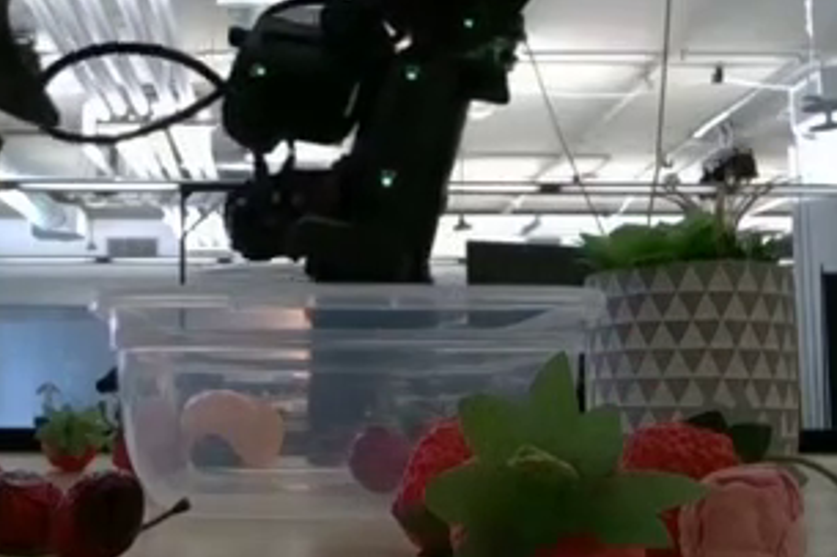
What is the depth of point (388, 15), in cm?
47.1
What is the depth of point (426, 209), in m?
0.475
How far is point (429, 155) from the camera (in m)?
0.473
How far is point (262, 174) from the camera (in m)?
0.470
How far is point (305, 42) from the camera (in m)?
0.505
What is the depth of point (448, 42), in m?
0.499
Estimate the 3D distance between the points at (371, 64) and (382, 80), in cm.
2.2
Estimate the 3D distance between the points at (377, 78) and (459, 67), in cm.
4.4
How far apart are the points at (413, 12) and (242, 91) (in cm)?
10.3
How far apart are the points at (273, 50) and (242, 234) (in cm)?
10.6
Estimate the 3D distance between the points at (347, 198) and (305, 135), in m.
0.055
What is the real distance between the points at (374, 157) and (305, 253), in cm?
9.5
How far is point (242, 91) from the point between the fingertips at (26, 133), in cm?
12.8
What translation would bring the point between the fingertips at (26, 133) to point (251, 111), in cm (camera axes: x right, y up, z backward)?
13.1, 1.1, 0.7
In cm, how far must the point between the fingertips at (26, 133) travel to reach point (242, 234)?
14.5
